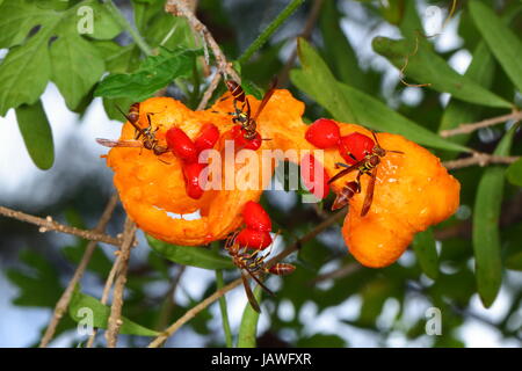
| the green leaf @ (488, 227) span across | 0.7 centimeters |
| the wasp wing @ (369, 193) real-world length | 1.1 centimeters |
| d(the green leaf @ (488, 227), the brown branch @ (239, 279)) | 8.0 centimeters |
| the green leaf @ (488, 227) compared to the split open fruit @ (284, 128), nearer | the split open fruit |
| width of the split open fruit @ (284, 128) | 3.4 centimeters |
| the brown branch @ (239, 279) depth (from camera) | 32.1 centimeters |
